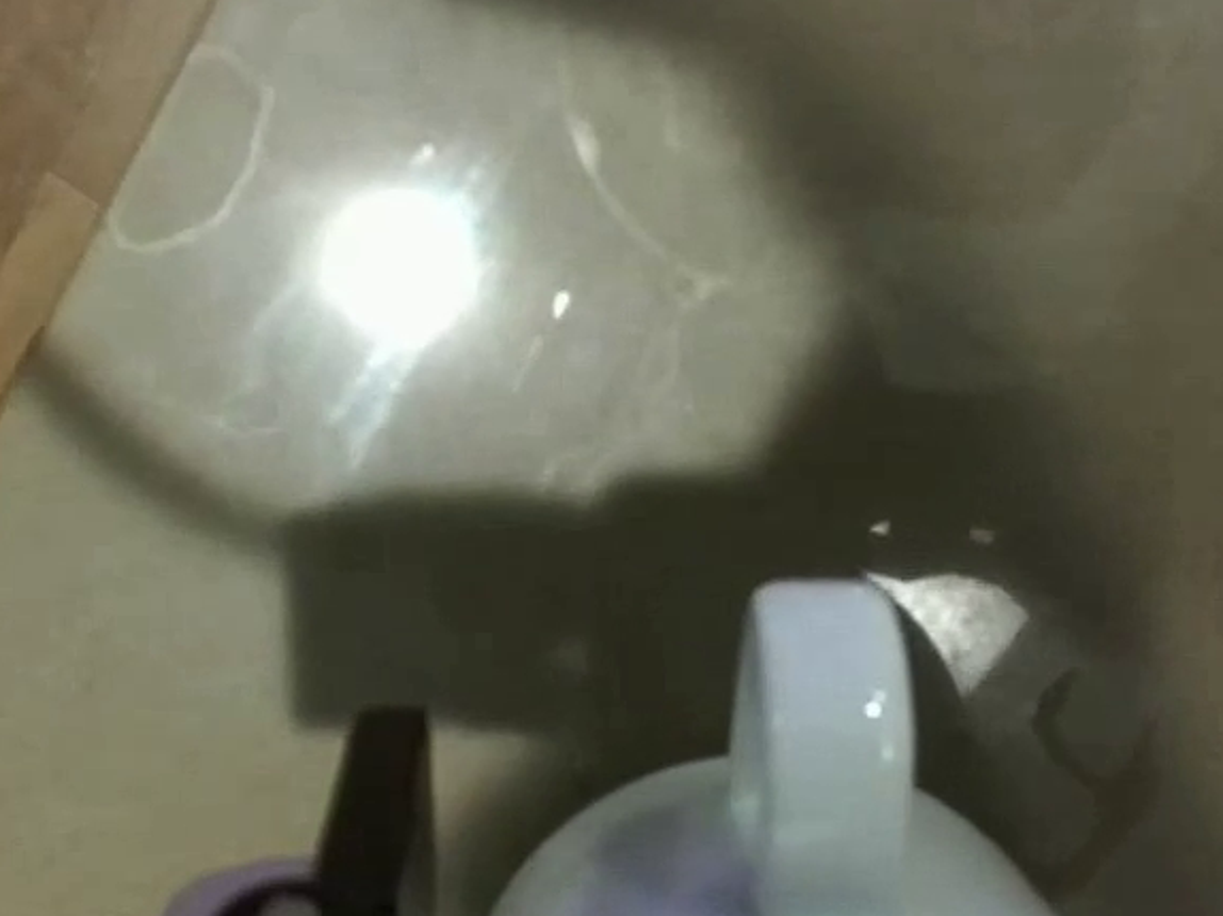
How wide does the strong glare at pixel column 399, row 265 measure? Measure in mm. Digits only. 20
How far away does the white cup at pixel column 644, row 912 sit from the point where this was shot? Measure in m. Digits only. 0.157
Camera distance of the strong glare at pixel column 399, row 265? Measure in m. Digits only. 0.181
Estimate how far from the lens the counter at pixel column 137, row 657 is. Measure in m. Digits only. 0.197
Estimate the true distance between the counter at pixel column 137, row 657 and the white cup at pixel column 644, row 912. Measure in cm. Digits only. 7.8
